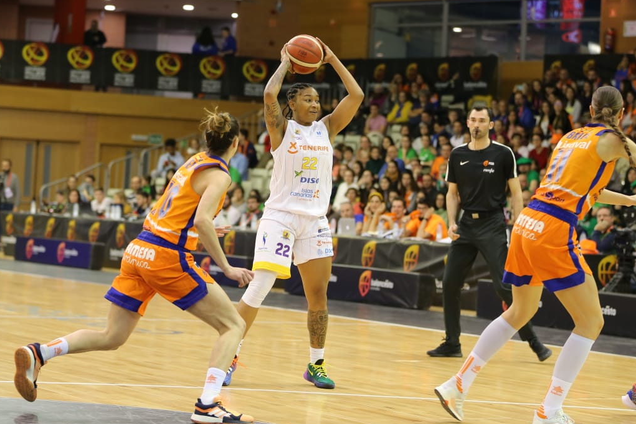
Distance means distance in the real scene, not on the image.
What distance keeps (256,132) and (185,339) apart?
15.8 metres

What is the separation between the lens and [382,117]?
21123mm

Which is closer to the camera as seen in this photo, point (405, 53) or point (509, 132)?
point (509, 132)

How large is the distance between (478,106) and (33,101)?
18936 mm

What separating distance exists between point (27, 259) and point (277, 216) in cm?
1385

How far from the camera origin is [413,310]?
1336 cm

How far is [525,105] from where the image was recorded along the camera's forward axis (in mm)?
19099

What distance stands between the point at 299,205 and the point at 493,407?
1.88 m

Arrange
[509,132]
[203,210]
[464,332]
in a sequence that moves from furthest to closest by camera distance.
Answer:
[509,132] → [464,332] → [203,210]

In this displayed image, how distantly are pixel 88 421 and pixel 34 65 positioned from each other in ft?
66.8

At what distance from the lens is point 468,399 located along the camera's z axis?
21.7ft

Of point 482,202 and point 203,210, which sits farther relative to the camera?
point 482,202

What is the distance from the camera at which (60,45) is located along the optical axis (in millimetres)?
24049

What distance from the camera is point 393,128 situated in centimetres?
2067

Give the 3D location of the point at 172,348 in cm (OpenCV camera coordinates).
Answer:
(-128, 119, 851)

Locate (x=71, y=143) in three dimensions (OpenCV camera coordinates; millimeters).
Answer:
(-6486, -1807, 25521)

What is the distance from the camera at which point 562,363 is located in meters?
5.48

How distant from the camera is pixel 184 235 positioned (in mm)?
5389

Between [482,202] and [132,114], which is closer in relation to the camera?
[482,202]

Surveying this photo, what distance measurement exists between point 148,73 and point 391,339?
1582 centimetres

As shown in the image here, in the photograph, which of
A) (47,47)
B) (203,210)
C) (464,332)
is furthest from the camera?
(47,47)

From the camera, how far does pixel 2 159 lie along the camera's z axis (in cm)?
2556

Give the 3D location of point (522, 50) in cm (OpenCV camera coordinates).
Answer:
(491, -388, 2306)
